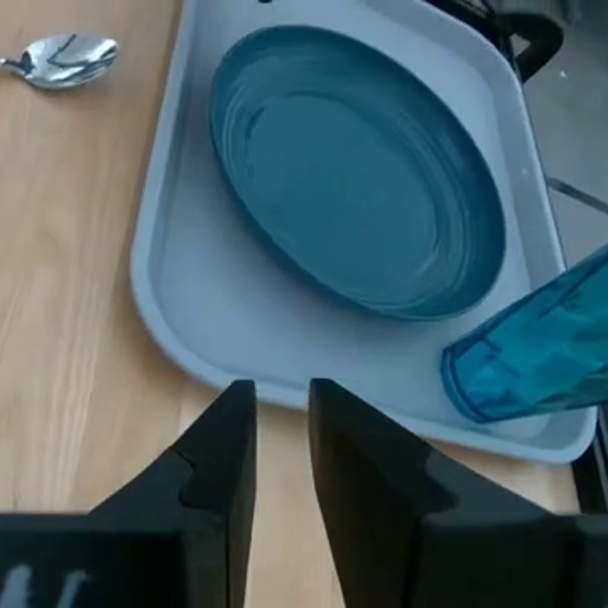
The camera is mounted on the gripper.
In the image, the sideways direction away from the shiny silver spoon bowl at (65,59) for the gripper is right.
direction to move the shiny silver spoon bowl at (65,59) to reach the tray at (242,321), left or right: right
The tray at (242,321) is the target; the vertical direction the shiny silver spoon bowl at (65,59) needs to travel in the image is down.
